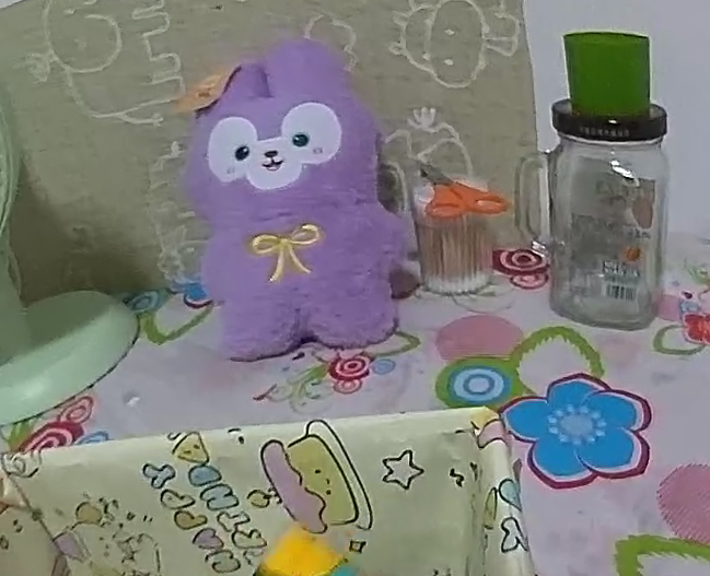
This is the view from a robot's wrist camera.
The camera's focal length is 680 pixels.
Operator: Which one is more in the foreground, the point at (565, 483) or the point at (495, 60)?
Options: the point at (495, 60) | the point at (565, 483)
Robot: the point at (565, 483)
Operator: Tell me how far into the scene the point at (79, 184) sits, measured from the camera.
Options: 0.546 meters | 0.270 meters | 0.134 meters
Robot: 0.546 meters
Operator: From the point at (178, 195), how far is the point at (565, 483)?
Options: 0.652 meters | 0.231 meters | 1.095 meters | 0.388 meters
Robot: 0.388 meters
Operator: What's the length of the vector from the point at (495, 60) to the point at (672, 526)?
Options: 3.090 meters | 0.728 meters | 1.499 meters | 0.353 meters
Robot: 0.353 meters
Operator: Compute the depth of the point at (54, 328) in camera coordinates.
Options: 0.500 meters | 0.228 meters | 0.047 meters | 0.104 meters
Robot: 0.500 meters
Operator: Let me know the depth of the point at (357, 288).
Options: 0.427 meters | 0.298 meters
Robot: 0.427 meters
Operator: How far apart, point to point, are the point at (357, 288) and the point at (79, 184)?
Options: 0.144 meters | 0.281 meters
Robot: 0.281 meters
Operator: I need to know: is the point at (178, 195) nearer the camera than the point at (672, 526) is?
Options: Yes | No
Robot: No
